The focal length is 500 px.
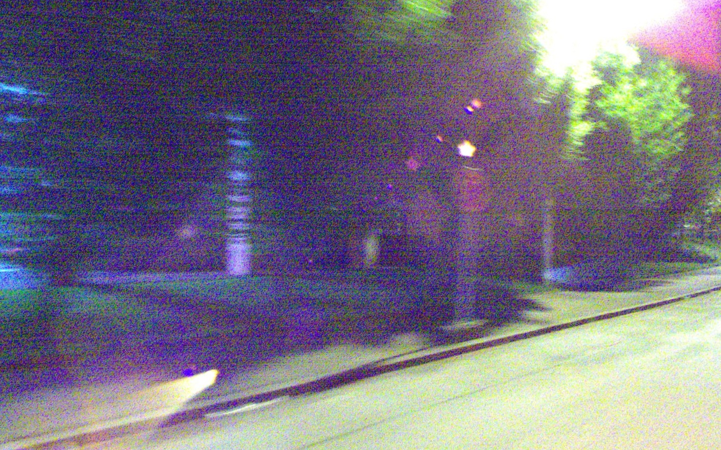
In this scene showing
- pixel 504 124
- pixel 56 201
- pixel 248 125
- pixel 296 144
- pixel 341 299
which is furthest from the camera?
pixel 504 124

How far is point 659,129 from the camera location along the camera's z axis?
17865 mm

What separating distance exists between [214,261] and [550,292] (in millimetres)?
11705

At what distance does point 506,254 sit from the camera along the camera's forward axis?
22.8 metres

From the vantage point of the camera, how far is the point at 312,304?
9717mm

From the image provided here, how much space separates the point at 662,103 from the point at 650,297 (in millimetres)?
8157

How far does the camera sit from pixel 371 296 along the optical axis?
36.1 ft

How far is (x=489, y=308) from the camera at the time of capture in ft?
34.3

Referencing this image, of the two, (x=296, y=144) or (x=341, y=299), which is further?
(x=341, y=299)

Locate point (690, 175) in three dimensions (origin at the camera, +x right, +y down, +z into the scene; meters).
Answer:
(13.32, -1.93, 21.27)

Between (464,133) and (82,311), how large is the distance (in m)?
8.31

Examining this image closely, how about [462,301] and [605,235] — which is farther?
[605,235]

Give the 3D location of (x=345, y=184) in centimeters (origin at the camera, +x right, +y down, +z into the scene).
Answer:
(-28, -67, 882)

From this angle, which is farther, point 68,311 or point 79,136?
point 68,311

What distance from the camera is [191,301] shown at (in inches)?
360

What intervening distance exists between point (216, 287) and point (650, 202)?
15.4 m

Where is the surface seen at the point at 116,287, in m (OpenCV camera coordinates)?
(-4.94, 1.22, 9.88)

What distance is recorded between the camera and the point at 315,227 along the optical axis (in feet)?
29.2

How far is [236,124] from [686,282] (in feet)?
53.2

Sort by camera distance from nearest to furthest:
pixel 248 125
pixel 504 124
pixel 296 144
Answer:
pixel 248 125 → pixel 296 144 → pixel 504 124

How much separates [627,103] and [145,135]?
44.0 ft

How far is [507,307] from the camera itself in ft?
35.3

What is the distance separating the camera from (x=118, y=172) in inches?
234
